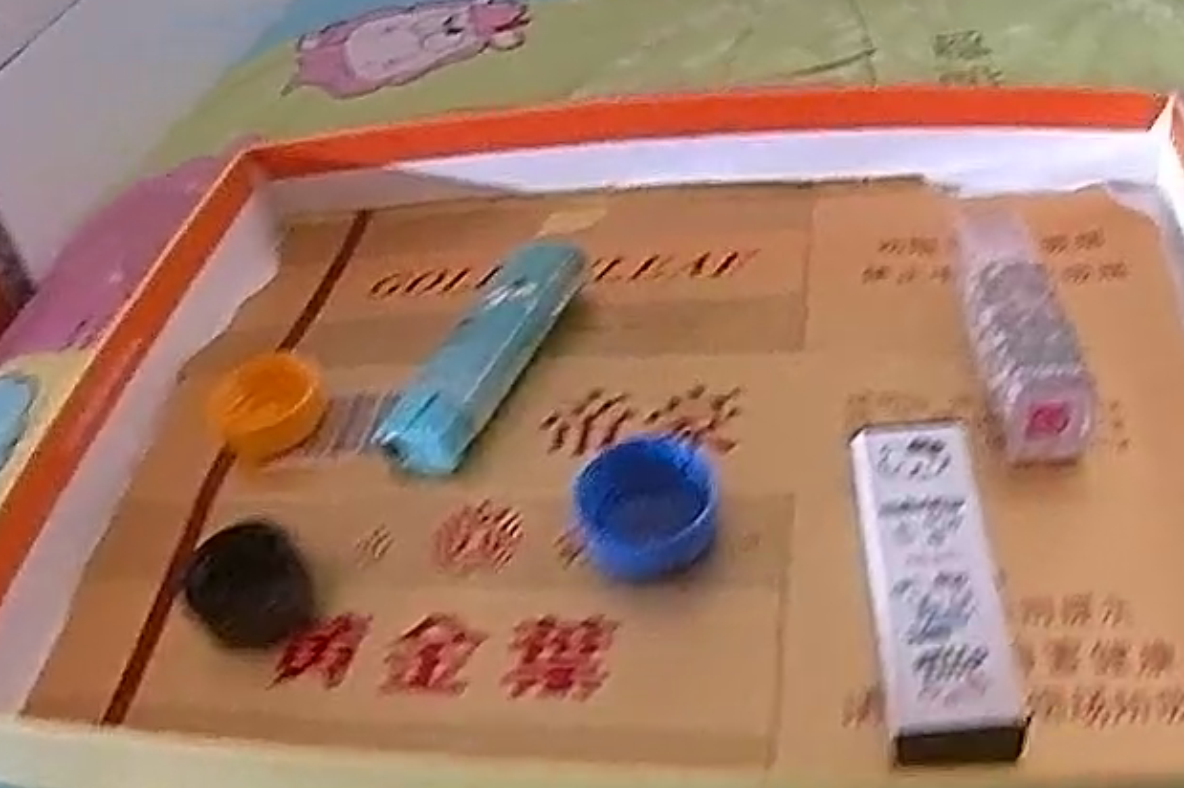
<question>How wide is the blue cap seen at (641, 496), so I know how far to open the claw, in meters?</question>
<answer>0.030</answer>
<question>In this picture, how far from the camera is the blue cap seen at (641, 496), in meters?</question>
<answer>0.260</answer>
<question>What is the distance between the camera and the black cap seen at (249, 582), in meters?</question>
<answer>0.253</answer>
